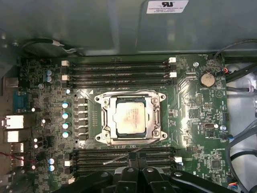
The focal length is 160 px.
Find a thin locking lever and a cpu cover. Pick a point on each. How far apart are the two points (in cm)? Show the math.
Thin locking lever: pixel (109, 161), depth ≈ 22.5 cm
Cpu cover: pixel (154, 116), depth ≈ 22.5 cm
Offset across the image ≈ 9.0 cm
Depth offset = 22.5 - 22.5 = 0.0 cm
Total distance = √(offset across the image² + depth offset²) = √(9.0² + 0.0²) = 9.0 cm
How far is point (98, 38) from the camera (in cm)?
18.2
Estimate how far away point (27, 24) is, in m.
0.148
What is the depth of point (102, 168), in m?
0.221
